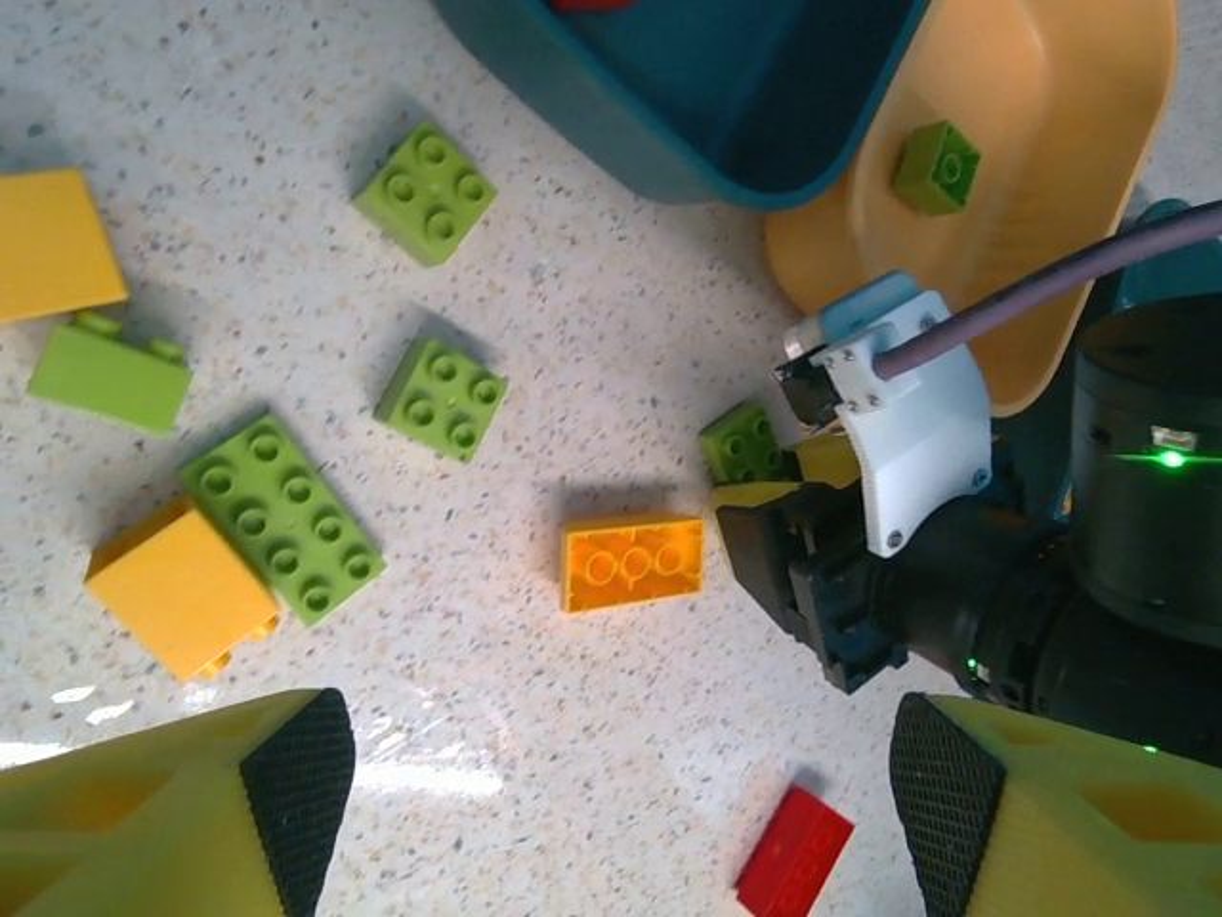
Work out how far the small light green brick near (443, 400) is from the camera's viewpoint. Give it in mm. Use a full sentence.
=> The small light green brick near (443, 400) has a depth from the camera of 243 millimeters.
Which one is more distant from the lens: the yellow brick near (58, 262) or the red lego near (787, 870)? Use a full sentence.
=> Between the yellow brick near (58, 262) and the red lego near (787, 870), the greater distance from the camera belongs to the red lego.
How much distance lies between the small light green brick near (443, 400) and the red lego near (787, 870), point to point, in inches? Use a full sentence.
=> The small light green brick near (443, 400) and the red lego near (787, 870) sit about 11.3 inches from each other.
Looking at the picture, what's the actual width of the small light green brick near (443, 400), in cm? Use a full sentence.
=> The width across the small light green brick near (443, 400) works out to 3.5 centimeters.
